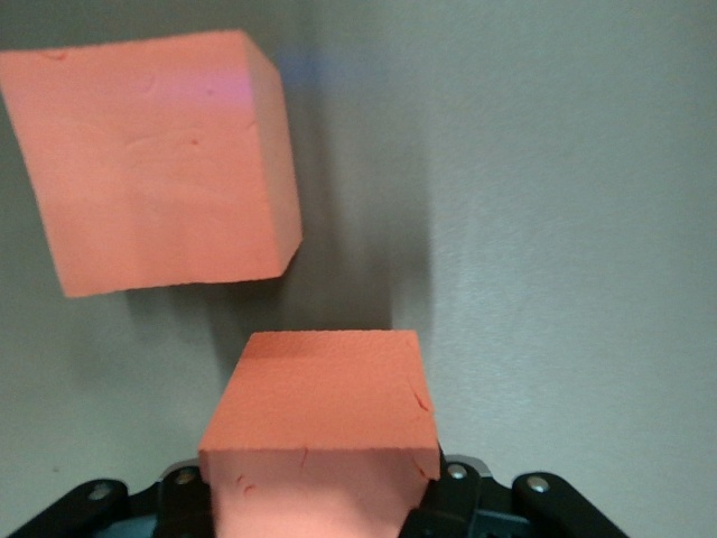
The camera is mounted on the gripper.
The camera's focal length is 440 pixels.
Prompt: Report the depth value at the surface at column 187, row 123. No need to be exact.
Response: 106 mm

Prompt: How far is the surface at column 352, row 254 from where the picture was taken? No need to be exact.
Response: 176 mm

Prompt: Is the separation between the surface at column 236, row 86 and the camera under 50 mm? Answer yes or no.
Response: No

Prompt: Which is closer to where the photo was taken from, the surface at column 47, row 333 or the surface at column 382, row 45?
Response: The surface at column 382, row 45

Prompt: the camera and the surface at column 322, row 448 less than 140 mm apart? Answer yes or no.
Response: Yes

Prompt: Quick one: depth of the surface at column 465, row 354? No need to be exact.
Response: 185 mm

